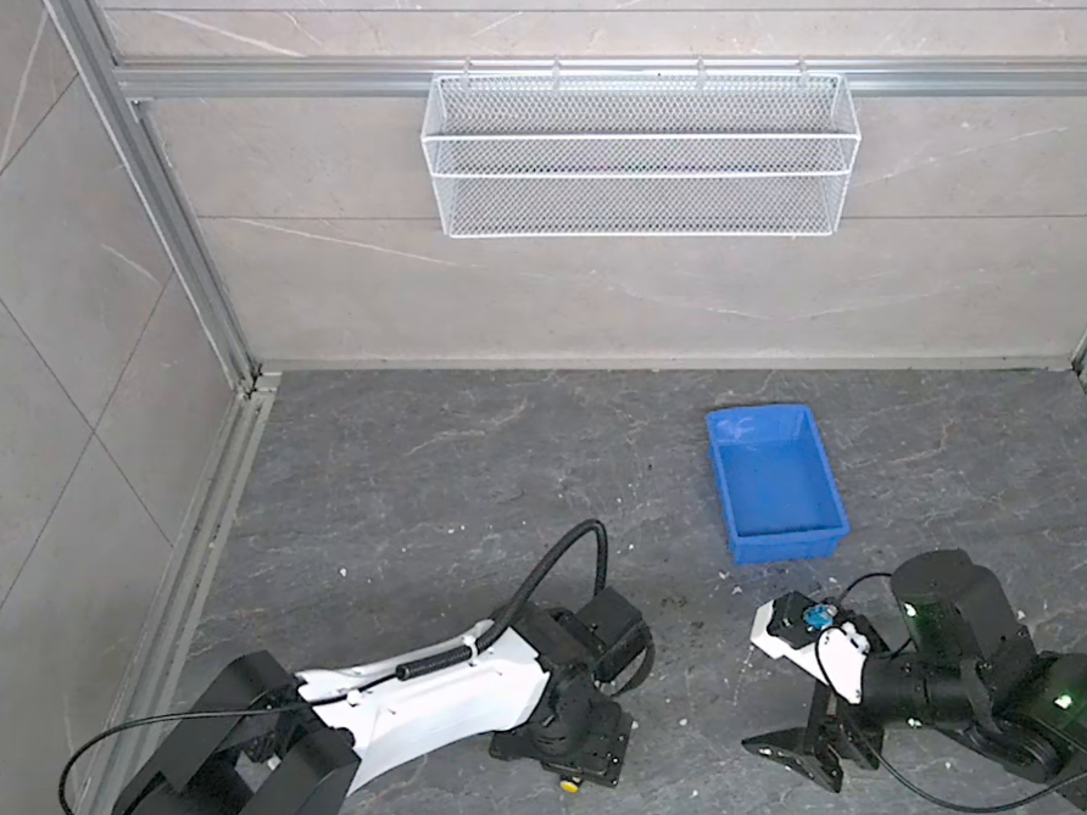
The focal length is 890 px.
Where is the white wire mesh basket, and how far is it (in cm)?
(770, 161), 90.5 cm
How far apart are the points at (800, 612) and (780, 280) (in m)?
0.634
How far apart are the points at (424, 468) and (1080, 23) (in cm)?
88.5
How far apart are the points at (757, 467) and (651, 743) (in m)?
0.375
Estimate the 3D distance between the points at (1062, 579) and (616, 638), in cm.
59.0
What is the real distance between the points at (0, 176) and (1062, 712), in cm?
95.8
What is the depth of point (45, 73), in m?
0.863
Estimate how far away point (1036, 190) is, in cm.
106.9
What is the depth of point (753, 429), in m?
1.142
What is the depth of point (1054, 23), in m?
0.914
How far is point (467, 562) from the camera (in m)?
1.045
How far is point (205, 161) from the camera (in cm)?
102.3
